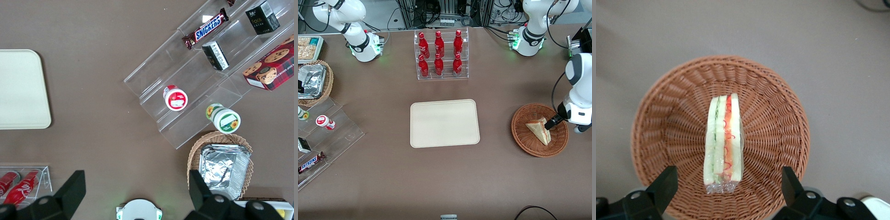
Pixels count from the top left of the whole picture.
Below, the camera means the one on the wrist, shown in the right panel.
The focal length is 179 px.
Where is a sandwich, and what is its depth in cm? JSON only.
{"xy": [723, 141], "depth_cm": 24.3}
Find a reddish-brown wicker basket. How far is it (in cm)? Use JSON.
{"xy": [665, 133], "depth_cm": 32.7}
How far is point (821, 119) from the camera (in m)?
0.357
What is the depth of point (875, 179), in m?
0.374
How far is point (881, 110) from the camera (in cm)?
36.4
